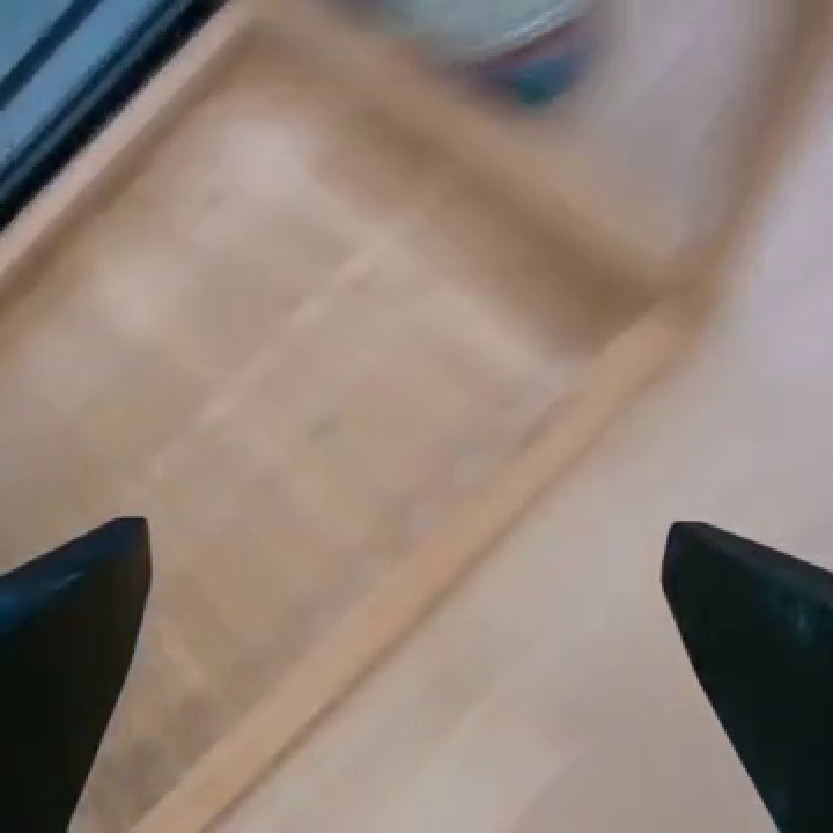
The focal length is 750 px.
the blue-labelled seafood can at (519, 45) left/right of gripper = right
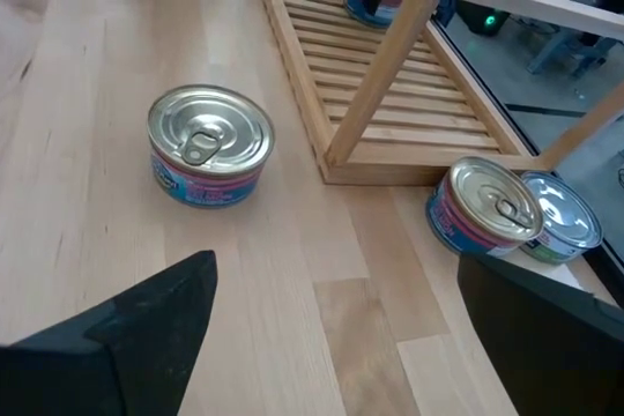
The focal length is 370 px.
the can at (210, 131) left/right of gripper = left
